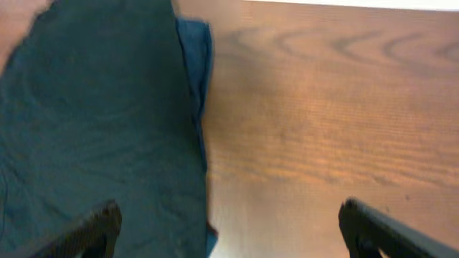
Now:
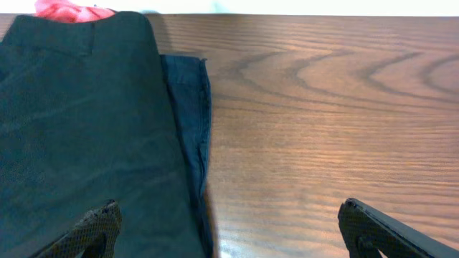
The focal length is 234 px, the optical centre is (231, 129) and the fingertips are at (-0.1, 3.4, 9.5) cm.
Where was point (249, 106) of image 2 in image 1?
[243, 63]
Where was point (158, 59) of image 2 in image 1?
[174, 21]
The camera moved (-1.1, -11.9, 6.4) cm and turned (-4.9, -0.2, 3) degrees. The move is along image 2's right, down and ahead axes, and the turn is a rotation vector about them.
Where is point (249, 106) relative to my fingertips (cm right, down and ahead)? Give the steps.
Match in image 1: (243, 63)
Lens distortion: small
With the camera's turn undone = (243, 63) rotated by (4.9, 0.2, -3) degrees = (240, 40)
Parallax in y = 40 − 106 = -66 px
Pixels from centre = 40 − 129 = -89 px
Depth = (focal length × move down − pixels from centre × move ahead) / parallax = (234 × (-11.9) − (-89) × 6.4) / (-66) = (-2784.6 − (-569.6)) / (-66) = -2215 / (-66) = 33.6 cm
Right of the camera = (x − centre x) × depth / focal length = (249 − 231) × 33.6 / 234 = 2.6 cm
Down from the camera = (y − centre y) × depth / focal length = (106 − 129) × 33.6 / 234 = -3.3 cm
From the fingertips = (right, down, depth) − fingertips = (2.6, -3.3, 33.6) − (-0.1, 3.4, 9.5) = (2.7, -6.7, 24.1) cm
Between the fingers? no
